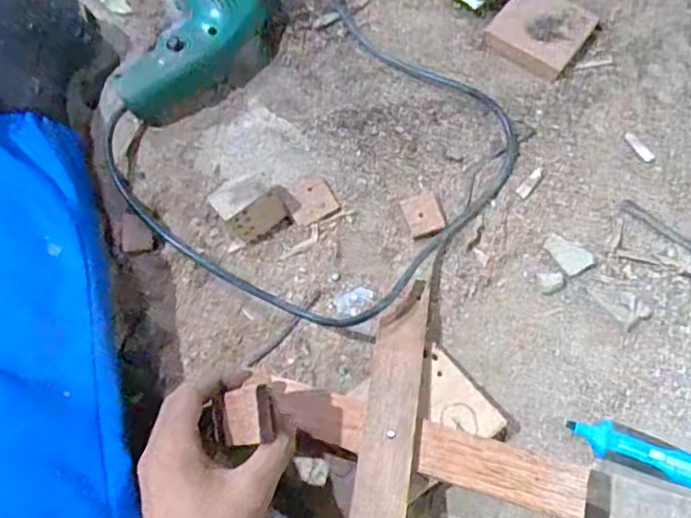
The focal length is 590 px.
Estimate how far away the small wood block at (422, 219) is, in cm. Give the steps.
Edges: (415, 195), (431, 235)
True size ≈ 3.7 cm
Apparent size = sqrt((431 - 415)^2 + (235 - 195)^2) = 43 px
Depth = focal length * true size / apparent size = 590 * 3.7 / 43 = 50.8 cm
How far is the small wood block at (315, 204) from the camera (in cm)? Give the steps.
Edges: (291, 215), (334, 194)
True size ≈ 4.2 cm
Apparent size = sqrt((334 - 291)^2 + (215 - 194)^2) = 48 px
Depth = focal length * true size / apparent size = 590 * 4.2 / 48 = 51.6 cm
